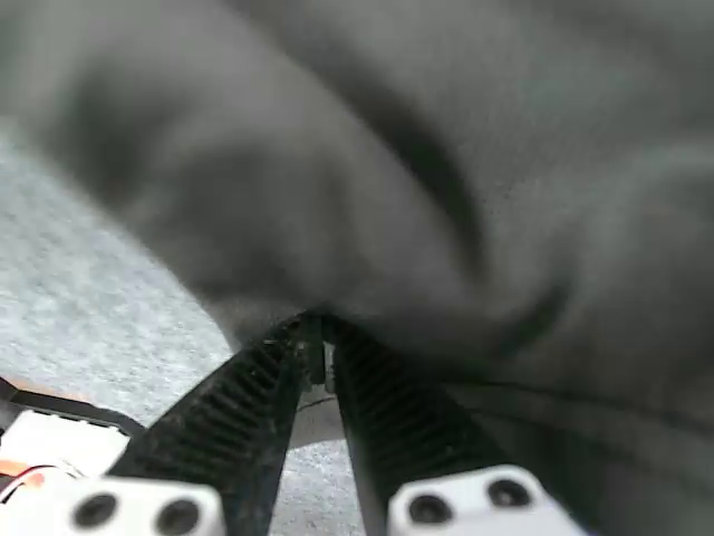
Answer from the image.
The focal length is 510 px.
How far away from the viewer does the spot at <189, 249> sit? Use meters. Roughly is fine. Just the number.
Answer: 0.14
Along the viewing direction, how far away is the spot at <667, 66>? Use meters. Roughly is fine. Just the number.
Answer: 0.09
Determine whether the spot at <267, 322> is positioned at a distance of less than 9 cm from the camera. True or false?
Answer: False.
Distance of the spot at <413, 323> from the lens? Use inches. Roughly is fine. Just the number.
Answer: 5
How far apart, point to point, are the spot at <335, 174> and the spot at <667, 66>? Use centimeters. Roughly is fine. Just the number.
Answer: 7
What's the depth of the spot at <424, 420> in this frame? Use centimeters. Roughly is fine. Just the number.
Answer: 9
